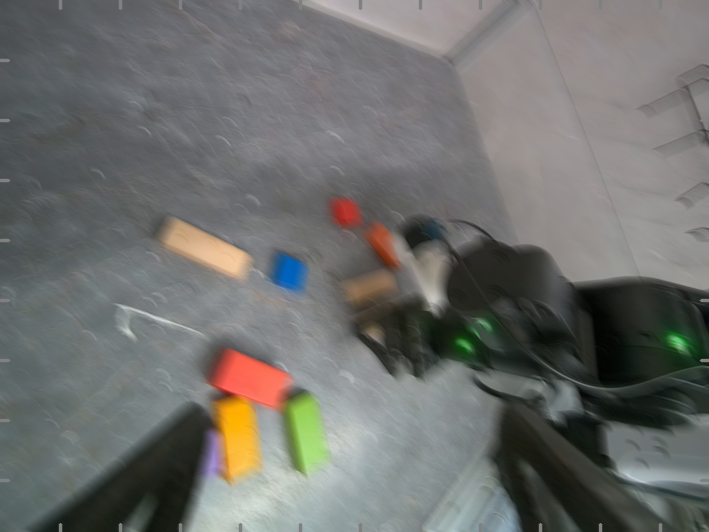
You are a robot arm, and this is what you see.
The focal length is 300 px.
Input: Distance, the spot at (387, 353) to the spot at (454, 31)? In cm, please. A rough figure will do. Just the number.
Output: 74
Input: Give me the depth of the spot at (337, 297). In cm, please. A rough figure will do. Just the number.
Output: 37
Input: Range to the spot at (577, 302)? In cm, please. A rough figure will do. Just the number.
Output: 22
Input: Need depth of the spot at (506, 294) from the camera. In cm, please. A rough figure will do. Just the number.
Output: 19
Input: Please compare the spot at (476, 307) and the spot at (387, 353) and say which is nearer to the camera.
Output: spot at (476, 307)
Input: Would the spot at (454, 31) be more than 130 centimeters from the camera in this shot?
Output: no
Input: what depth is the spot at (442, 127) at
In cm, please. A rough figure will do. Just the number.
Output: 63
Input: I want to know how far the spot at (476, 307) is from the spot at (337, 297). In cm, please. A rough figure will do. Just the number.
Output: 20
